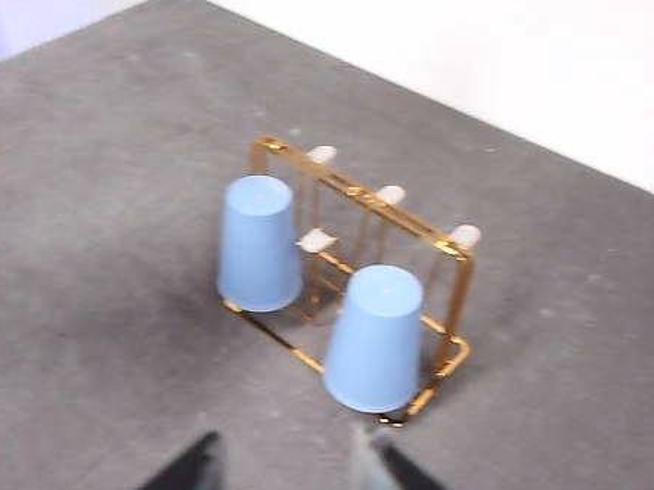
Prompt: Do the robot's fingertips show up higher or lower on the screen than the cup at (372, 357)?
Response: lower

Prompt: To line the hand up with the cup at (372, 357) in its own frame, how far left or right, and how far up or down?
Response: 5.6 cm to the right; 14.3 cm down

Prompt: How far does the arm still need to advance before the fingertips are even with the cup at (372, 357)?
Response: 35.4 cm

